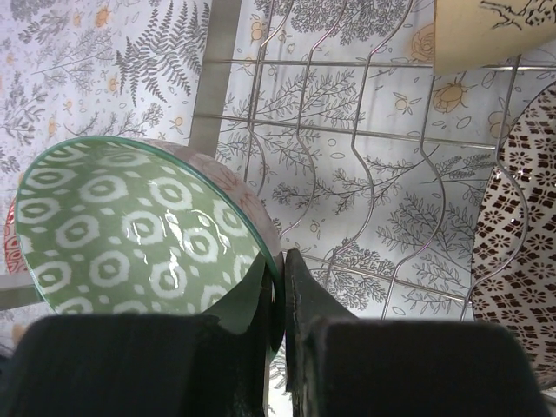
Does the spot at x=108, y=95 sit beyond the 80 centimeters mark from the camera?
No.

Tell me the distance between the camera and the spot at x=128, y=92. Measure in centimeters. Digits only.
36.2

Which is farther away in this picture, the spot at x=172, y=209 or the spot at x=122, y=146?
spot at x=172, y=209

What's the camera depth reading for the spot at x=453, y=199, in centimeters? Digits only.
22.2

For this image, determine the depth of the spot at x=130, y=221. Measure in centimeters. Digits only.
17.3

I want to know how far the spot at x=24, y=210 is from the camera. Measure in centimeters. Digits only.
13.7

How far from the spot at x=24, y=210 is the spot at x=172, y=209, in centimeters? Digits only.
6.1

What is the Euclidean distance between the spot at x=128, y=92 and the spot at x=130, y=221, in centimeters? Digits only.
24.7

